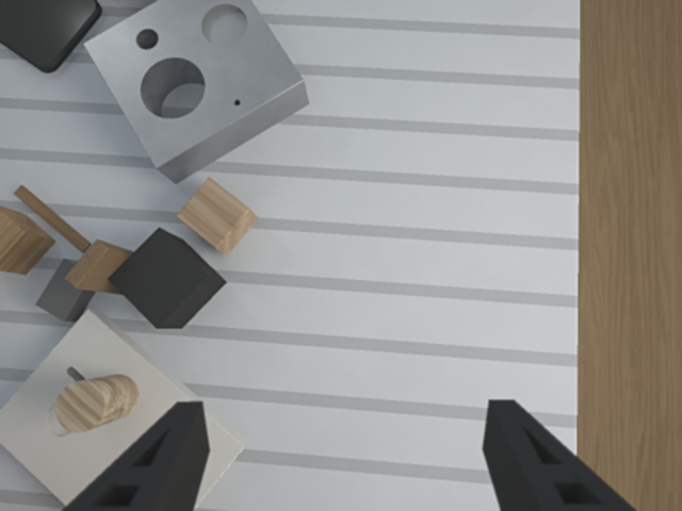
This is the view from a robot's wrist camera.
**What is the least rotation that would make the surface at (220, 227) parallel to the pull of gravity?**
90 degrees.

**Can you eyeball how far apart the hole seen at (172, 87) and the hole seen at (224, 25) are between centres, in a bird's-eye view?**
6 centimeters.

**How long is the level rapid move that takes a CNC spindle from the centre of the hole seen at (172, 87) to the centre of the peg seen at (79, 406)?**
22 centimeters.

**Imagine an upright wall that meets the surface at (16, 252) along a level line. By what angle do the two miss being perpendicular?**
89 degrees.

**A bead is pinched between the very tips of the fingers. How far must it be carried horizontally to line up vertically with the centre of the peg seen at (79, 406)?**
17 centimeters.

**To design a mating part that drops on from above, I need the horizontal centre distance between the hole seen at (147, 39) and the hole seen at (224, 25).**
6 centimeters.

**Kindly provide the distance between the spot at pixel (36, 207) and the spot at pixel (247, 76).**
19 centimeters.

